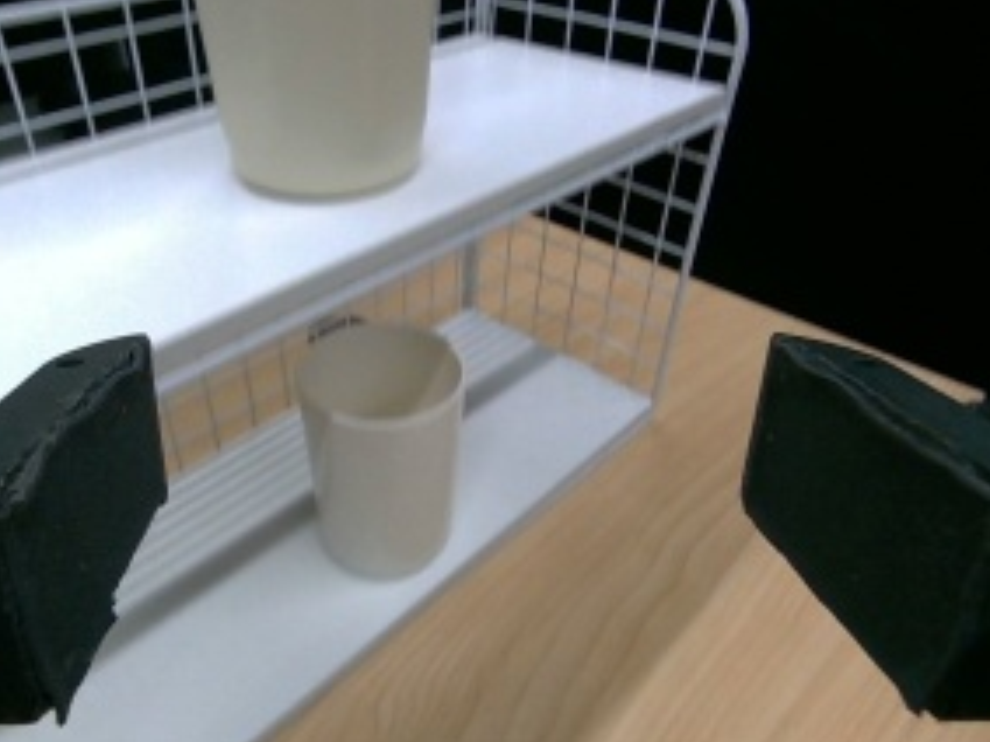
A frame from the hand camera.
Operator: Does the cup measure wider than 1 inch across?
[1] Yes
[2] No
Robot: 1
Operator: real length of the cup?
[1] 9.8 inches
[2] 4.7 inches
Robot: 2
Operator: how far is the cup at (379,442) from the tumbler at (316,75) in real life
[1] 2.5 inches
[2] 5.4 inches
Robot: 2
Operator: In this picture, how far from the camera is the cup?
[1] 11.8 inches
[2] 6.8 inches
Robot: 1
